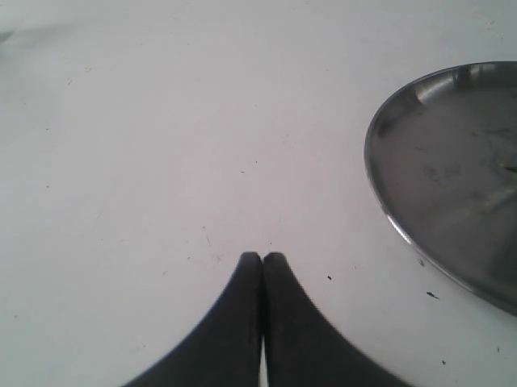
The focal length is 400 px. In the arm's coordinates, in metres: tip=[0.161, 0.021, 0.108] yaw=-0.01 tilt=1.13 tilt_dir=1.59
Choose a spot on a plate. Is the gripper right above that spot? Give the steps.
Plate: pixel (453, 185)
Spot straight below the gripper: below the image
Offset right in the image ≈ 0.131 m
Offset up in the image ≈ 0.131 m
Image right, in the arm's axes = (cos(yaw), sin(yaw)) = (cos(-0.01), sin(-0.01)) = (1.000, -0.010)
Image up, in the arm's axes = (-sin(yaw), cos(yaw)) = (0.010, 1.000)
Move = offset right × image right + offset up × image up = 0.131 × (1.000, -0.010) + 0.131 × (0.010, 1.000) = (0.132, 0.130) m
New position = tip + move = (0.161, 0.021) + (0.132, 0.130) = (0.293, 0.151) m
Distance to move = √(0.132² + 0.130²) = 0.185 m
Lined up (within 0.02 m)? 0.185 ≥ 0.02, so no
